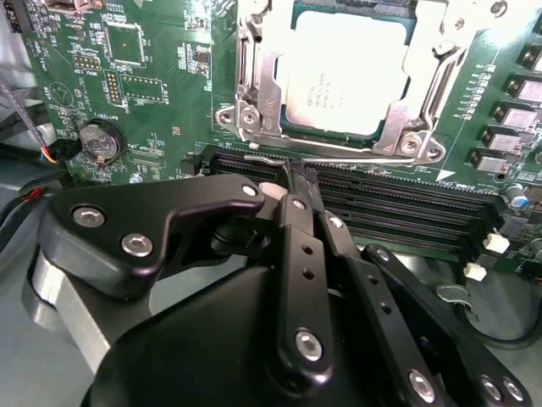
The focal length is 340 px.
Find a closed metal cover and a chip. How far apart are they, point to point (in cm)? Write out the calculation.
Closed metal cover: pixel (419, 80), depth ≈ 12.5 cm
Chip: pixel (347, 71), depth ≈ 12.6 cm
Difference across the image ≈ 2.7 cm
Depth difference = 12.6 − 12.5 = 0.1 cm
Straight-line distance = √(difference across the image² + depth difference²) = √(2.7² + 0.1²) = 2.7 cm
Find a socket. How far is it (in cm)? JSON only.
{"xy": [255, 127], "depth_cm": 15.0}
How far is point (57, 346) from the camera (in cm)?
13.5
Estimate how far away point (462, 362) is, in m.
0.084
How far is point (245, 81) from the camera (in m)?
0.137
